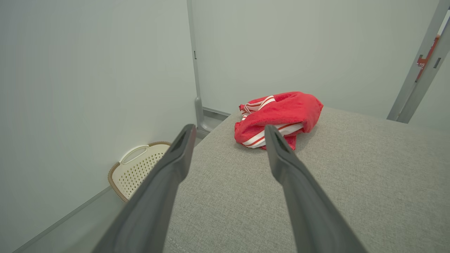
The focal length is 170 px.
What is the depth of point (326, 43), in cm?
66.2
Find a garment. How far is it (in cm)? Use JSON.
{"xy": [277, 117], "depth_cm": 29.2}
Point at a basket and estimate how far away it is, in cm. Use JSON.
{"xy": [139, 166], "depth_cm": 63.8}
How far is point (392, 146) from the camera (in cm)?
31.5
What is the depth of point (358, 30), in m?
0.59
